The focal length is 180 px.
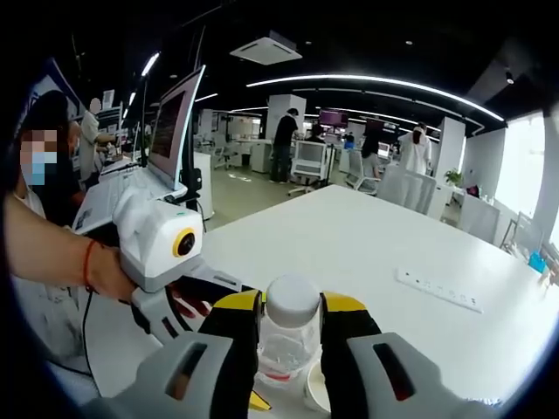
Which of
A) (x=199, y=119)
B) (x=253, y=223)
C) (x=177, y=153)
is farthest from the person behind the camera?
(x=199, y=119)

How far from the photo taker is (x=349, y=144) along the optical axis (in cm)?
475.9

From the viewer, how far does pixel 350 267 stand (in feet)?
1.269

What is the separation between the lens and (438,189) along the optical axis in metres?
2.088

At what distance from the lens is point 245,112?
16.309 ft

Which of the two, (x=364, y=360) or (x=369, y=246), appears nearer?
(x=364, y=360)

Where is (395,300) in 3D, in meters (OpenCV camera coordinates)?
(0.214, 0.176, 0.292)

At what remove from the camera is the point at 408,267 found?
1.273ft

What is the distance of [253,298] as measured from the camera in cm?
9.2

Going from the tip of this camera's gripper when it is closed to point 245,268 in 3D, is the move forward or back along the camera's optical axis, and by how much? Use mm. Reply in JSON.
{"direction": "forward", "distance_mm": 230}

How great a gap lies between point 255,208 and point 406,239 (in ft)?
6.652

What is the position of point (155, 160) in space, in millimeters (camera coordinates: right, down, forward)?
(-360, -143, 391)

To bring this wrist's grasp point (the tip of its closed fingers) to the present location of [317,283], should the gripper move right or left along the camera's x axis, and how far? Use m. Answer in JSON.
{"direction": "right", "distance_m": 0.047}

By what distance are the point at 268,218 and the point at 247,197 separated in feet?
7.218

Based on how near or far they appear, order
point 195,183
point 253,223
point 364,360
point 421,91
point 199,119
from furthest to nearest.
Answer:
point 199,119 → point 421,91 → point 253,223 → point 195,183 → point 364,360

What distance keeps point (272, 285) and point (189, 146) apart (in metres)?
0.452

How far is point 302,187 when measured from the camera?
3.152 metres

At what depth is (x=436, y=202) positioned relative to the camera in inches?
84.30

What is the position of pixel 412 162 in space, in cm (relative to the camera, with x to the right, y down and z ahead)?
(166.2, -66.5, 198.2)

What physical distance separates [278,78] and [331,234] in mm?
4743

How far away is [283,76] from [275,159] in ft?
7.880

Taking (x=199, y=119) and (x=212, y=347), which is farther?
(x=199, y=119)

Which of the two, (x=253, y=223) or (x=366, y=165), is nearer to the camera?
(x=253, y=223)

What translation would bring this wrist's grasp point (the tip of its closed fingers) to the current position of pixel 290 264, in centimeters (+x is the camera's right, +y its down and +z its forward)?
(-0.6, 5.6, 25.5)

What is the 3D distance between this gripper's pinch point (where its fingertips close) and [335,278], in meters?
0.255

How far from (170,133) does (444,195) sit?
3.188m

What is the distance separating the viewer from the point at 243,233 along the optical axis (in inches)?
18.67
